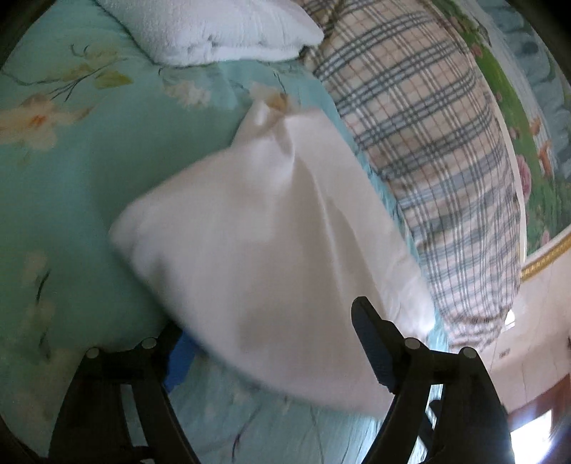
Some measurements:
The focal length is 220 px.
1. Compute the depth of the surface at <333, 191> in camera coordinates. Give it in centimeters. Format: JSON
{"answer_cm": 22}
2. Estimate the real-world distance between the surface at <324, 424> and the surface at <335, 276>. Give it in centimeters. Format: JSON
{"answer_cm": 13}
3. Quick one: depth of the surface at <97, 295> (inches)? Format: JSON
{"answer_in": 3}
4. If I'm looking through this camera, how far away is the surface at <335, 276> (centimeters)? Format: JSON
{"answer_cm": 17}
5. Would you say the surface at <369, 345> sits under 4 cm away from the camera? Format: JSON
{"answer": false}
